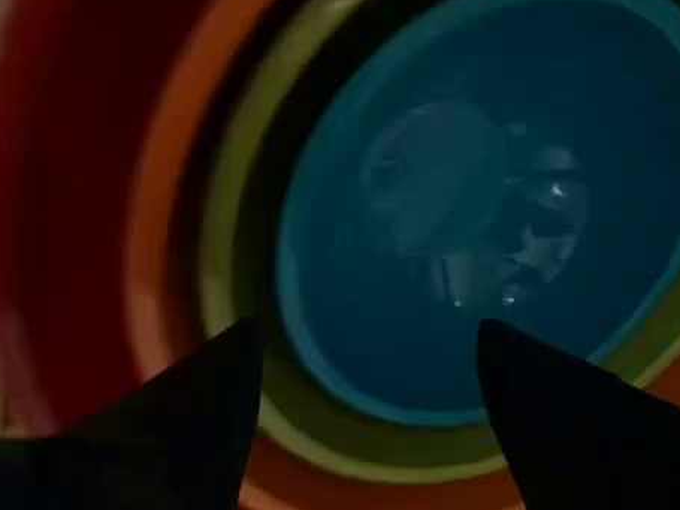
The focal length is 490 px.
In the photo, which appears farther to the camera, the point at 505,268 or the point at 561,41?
the point at 505,268

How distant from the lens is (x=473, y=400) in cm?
19.4

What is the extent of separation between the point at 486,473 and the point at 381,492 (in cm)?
4.6

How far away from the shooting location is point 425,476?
18.7 centimetres

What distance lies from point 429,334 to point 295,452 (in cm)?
6.9

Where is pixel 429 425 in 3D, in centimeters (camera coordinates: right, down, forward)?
(3.5, 6.7, 19.0)

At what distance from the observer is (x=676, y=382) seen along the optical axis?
0.664 feet

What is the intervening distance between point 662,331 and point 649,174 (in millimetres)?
67

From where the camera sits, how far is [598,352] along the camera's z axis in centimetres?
20.1

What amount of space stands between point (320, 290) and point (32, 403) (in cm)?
8.8

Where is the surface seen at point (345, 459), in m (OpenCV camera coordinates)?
(0.002, 0.073, 0.173)

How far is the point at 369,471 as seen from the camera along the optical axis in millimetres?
178

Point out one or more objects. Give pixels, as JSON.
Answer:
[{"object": "blue bowl", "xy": [499, 208]}]

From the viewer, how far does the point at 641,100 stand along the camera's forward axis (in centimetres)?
16.5

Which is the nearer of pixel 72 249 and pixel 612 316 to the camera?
pixel 72 249

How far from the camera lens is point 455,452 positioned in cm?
19.3

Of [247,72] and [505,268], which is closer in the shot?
[247,72]

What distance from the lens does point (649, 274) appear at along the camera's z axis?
19.3 centimetres
